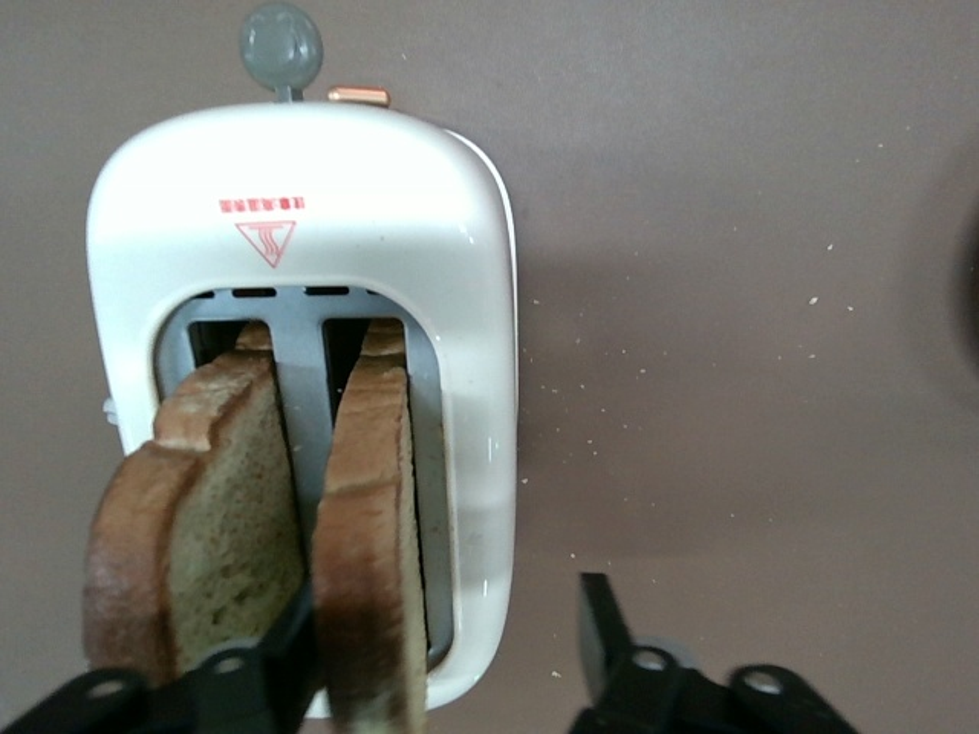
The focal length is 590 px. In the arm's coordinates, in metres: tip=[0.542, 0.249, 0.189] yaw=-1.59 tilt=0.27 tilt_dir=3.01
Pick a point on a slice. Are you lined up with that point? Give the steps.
Slice: at (369, 597)
Going straight down, the gripper lands at: (465, 526)
Offset right in the picture ~ -0.015 m
Offset up in the picture ~ 0.029 m (as if seen from straight overhead; perspective puts the point's pixel below the landing spot)
Picture right, in the arm's axes = (cos(yaw), sin(yaw)) = (cos(-1.59), sin(-1.59)) = (-0.019, -1.000)
Picture up, in the arm's axes = (-sin(yaw), cos(yaw)) = (1.000, -0.019)
Move = offset right * picture right + offset up * picture up = -0.015 * (-0.019, -1.000) + 0.029 * (1.000, -0.019) = (0.029, 0.014) m
New position = tip + move = (0.542, 0.249) + (0.029, 0.014) = (0.571, 0.263) m
Length of the move = sqrt(0.029**2 + 0.014**2) = 0.032 m
Lined up (within 0.02 m)? 0.032 >= 0.02, so no
